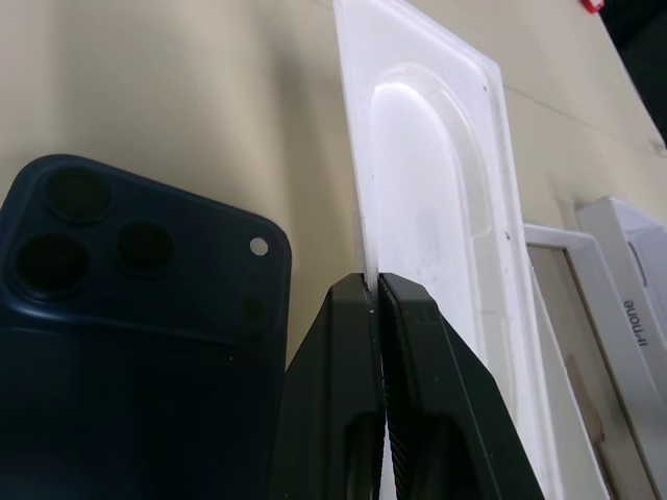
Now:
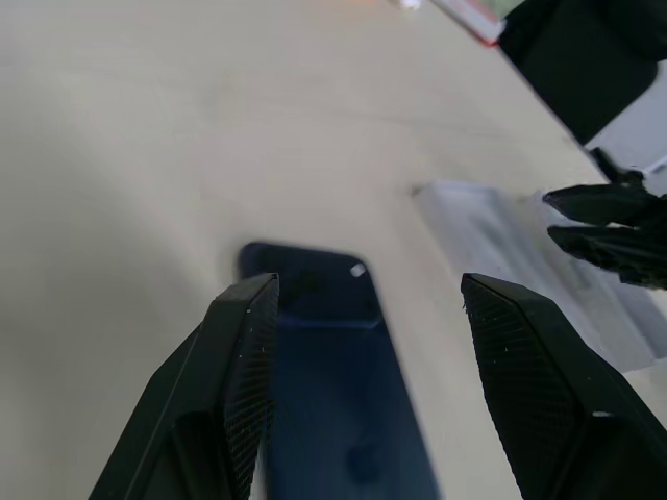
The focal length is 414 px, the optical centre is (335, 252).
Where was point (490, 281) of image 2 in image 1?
on the gripper
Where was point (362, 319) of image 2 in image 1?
[228, 332]
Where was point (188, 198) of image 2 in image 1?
out of view
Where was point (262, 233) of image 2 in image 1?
[97, 147]
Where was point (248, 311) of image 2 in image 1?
on the gripper
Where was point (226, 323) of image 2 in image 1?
on the gripper
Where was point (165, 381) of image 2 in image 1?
on the gripper
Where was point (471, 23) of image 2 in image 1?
out of view
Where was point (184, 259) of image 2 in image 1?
out of view
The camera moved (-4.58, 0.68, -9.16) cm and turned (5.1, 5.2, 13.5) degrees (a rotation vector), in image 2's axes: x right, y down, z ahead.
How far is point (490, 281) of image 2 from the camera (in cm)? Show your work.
Match in image 1: it moves with the camera, so can't triangulate
Depth ~ 9.4 cm
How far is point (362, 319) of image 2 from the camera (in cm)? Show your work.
Match in image 1: (228, 332)
Lens distortion: small
Corrected for the turn = (228, 332) rotated by (-5.1, -5.2, -13.5) degrees = (211, 402)
Parallax in x = 211 - 362 = -151 px
Pixels from centre = 211 - 335 = -124 px
Depth = (focal length * move right - pixels from centre * move ahead) / parallax = (414 * (-4.58) - (-124) * (-9.16)) / (-151) = (-1896.12 - 1135.84) / (-151) = -3031.96 / (-151) = 20.1 cm
